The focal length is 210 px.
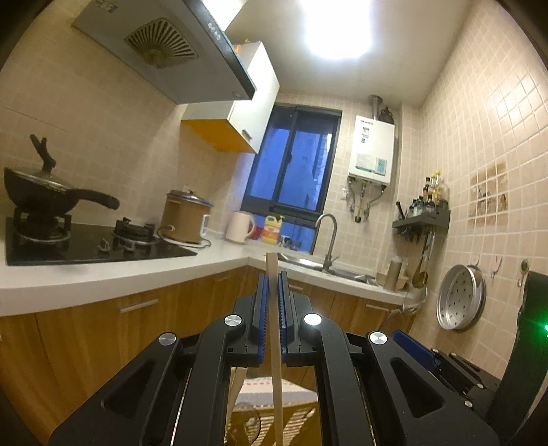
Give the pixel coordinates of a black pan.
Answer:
(45,193)

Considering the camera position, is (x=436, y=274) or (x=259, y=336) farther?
(x=436, y=274)

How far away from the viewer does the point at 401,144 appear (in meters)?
1.411

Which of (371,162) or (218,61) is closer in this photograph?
(218,61)

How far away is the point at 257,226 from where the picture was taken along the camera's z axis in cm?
181.3

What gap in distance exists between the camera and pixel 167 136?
1.059m

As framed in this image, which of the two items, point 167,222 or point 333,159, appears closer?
point 167,222

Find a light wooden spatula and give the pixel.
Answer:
(274, 329)

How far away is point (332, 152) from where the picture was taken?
5.569ft

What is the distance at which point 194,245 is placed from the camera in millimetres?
1012

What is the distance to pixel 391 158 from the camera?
140.6 centimetres

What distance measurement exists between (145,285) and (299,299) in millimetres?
496

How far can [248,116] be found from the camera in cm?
122.7

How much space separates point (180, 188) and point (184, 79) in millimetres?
733

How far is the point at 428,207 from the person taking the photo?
0.880 m

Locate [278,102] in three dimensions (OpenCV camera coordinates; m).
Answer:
(0.045, -1.247, 1.832)

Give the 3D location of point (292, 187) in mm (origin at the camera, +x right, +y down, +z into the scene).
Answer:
(156, -353, 1818)

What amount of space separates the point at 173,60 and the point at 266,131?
4.506 ft

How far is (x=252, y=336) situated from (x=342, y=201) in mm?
1667
